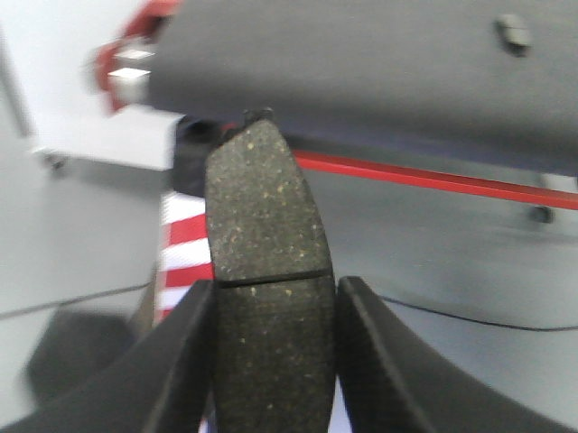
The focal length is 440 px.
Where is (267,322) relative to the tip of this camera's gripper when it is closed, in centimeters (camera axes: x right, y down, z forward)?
(-0.3, 0.3, -0.1)

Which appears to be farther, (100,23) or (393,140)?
(100,23)

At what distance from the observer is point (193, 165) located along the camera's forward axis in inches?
29.93

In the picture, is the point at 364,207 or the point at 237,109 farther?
the point at 364,207

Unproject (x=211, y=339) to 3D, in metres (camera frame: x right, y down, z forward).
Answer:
(-0.015, 0.033, 0.104)

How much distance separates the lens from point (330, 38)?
659 millimetres

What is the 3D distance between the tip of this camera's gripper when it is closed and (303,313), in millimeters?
7

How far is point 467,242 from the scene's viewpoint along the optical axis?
4.225 ft

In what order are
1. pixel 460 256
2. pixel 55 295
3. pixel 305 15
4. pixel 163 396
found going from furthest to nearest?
pixel 460 256, pixel 55 295, pixel 305 15, pixel 163 396

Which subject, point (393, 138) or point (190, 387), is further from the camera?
point (393, 138)

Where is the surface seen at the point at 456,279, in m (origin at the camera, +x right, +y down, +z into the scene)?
(0.524, 0.240, 1.315)

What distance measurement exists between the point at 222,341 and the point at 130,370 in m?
0.04

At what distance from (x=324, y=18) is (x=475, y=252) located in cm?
88.9

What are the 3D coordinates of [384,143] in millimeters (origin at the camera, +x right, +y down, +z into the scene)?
(144, -73, 602)

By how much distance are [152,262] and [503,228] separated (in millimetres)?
1030

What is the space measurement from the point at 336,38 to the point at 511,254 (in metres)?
0.93

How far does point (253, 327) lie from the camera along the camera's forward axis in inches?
4.69

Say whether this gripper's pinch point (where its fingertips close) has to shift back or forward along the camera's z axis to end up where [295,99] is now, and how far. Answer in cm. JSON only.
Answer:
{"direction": "forward", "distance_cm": 47.9}

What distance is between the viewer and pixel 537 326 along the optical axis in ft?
3.80

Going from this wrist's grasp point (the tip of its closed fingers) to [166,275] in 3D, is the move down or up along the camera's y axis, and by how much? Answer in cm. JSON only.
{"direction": "down", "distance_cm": 13.5}

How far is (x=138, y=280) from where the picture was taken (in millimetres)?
1261

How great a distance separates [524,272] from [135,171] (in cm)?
125.3

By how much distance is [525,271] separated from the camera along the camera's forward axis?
1.26m

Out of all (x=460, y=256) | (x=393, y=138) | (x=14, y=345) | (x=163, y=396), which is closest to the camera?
(x=163, y=396)

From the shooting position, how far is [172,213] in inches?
32.76

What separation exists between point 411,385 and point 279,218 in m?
0.07

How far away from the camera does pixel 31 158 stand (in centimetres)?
156.3
